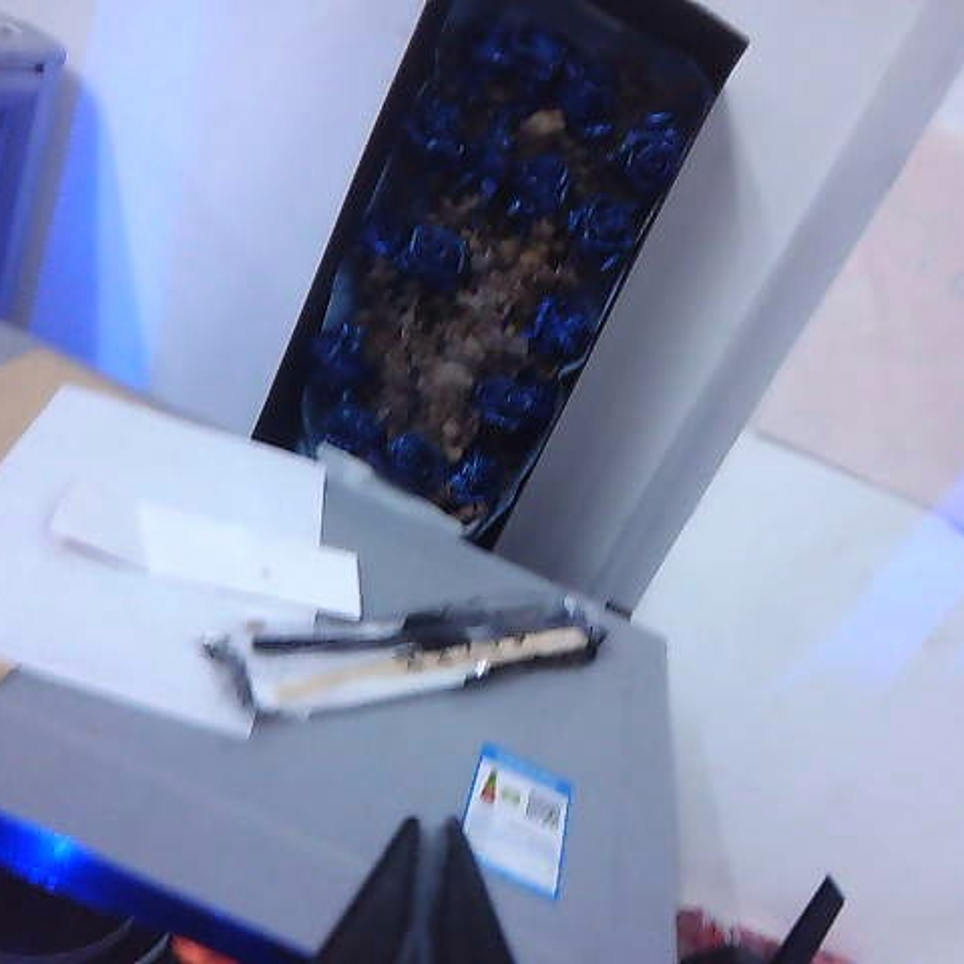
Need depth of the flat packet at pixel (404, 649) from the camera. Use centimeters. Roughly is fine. about 43 centimeters
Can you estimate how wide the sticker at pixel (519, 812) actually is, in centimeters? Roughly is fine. about 5 centimeters
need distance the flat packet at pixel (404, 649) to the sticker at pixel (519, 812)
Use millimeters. about 92 millimeters
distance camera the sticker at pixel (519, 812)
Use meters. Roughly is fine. about 0.39 meters
